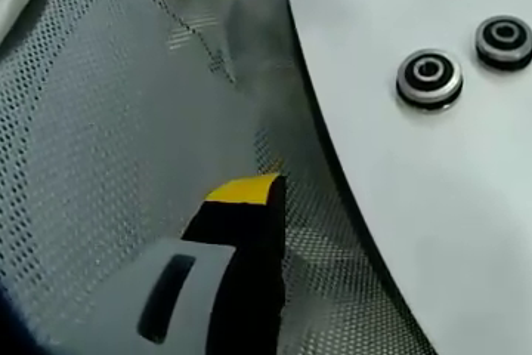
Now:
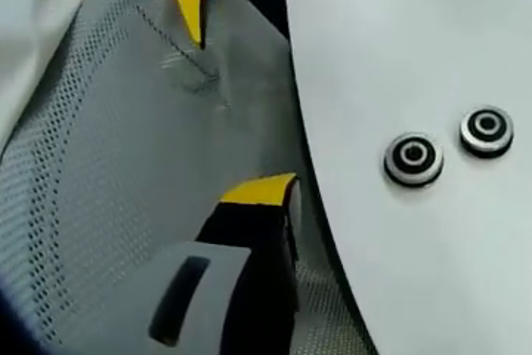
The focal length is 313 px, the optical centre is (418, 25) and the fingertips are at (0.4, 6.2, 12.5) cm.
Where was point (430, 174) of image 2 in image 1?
[448, 91]
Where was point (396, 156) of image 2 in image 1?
[409, 74]
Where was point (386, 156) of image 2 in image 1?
[398, 76]
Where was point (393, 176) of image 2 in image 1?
[407, 98]
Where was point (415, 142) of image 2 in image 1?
[429, 58]
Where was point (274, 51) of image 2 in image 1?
[271, 6]
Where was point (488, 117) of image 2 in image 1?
[505, 26]
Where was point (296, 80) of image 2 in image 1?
[295, 27]
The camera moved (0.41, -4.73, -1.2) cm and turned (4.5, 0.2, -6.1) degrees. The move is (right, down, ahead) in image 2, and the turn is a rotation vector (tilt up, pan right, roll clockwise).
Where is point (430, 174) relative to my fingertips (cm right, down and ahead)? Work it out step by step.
Same point in image 1: (448, 91)
Lens distortion: too large to triangulate
Depth by eye ~ 20.1 cm
Right of the camera ~ 0.8 cm
Down from the camera ~ 10.4 cm
From the fingertips = (right, down, depth) - fingertips = (0.8, 10.4, 20.1) - (0.4, 6.2, 12.5) = (0.4, 4.2, 7.6) cm
Would closing now pinch that exact spot? no
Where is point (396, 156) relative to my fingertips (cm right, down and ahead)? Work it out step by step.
Same point in image 1: (409, 74)
Lens distortion: too large to triangulate
Depth by eye ~ 21.4 cm
Right of the camera ~ -1.6 cm
Down from the camera ~ 9.5 cm
From the fingertips = (right, down, depth) - fingertips = (-1.6, 9.5, 21.4) - (0.4, 6.2, 12.5) = (-2.0, 3.3, 8.9) cm
Would closing now pinch that exact spot? no
